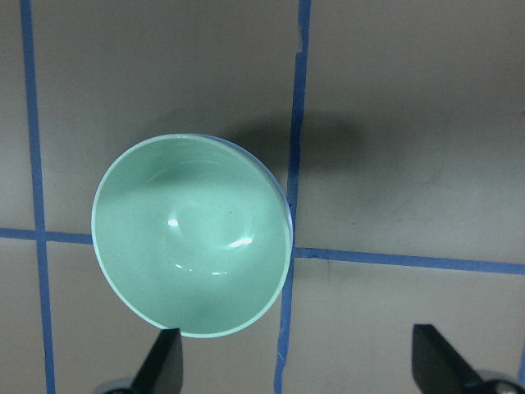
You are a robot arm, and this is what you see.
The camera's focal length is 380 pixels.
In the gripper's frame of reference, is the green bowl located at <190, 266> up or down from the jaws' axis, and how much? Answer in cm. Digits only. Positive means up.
-2.4
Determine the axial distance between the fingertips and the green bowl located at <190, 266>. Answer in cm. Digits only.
18.0
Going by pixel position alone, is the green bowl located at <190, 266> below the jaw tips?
no
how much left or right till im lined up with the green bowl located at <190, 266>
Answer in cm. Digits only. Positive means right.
-8.1
